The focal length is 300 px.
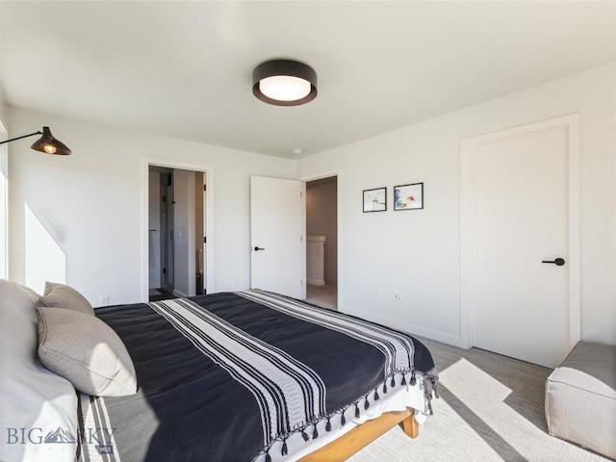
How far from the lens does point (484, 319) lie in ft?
9.70

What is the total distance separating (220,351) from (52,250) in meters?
2.80

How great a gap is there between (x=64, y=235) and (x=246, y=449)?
329 centimetres

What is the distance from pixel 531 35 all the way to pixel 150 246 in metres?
6.56

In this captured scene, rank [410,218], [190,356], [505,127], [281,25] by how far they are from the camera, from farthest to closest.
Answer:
1. [410,218]
2. [505,127]
3. [281,25]
4. [190,356]

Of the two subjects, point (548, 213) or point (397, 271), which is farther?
point (397, 271)

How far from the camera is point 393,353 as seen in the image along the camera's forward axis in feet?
5.16

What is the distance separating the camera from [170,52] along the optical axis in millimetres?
2043

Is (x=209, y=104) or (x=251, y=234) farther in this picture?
(x=251, y=234)

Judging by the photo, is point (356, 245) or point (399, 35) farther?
point (356, 245)

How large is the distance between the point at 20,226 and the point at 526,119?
4.82 meters

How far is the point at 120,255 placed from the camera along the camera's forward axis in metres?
3.53

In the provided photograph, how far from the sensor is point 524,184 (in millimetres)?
2686

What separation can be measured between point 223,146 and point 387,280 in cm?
290

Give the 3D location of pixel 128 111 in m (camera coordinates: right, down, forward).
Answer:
(-1.80, -1.20, 3.03)

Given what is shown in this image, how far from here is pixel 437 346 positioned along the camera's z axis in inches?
122

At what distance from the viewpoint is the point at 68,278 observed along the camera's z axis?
10.5 feet

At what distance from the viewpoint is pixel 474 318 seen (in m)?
3.03

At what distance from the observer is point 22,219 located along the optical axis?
2.97 metres

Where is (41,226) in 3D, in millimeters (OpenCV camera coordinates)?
(-2709, -44, 3064)

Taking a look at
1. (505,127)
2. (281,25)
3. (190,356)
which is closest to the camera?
(190,356)

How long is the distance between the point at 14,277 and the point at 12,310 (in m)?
2.50

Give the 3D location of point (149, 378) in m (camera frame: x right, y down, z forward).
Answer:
(-0.64, 0.60, 1.21)
